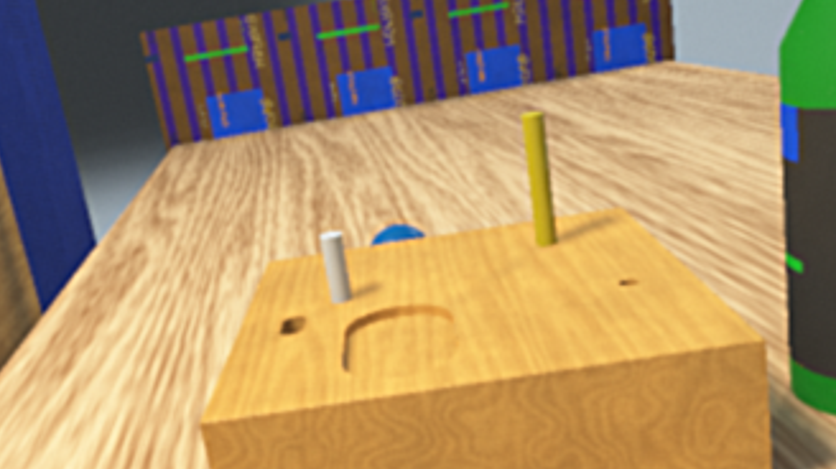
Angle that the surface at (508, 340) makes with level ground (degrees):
0°
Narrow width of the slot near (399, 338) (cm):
4 cm
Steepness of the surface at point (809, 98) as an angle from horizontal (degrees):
90°
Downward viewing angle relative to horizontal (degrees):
14°
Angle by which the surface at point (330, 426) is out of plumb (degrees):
0°
